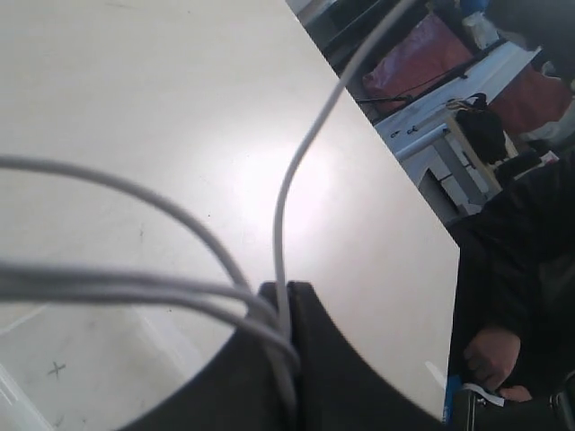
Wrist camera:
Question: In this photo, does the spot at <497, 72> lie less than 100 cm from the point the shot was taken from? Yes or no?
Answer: no

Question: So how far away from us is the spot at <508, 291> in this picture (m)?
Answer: 0.965 m

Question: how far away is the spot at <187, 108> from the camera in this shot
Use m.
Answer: 0.434 m

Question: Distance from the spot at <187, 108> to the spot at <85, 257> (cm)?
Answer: 20.3 cm

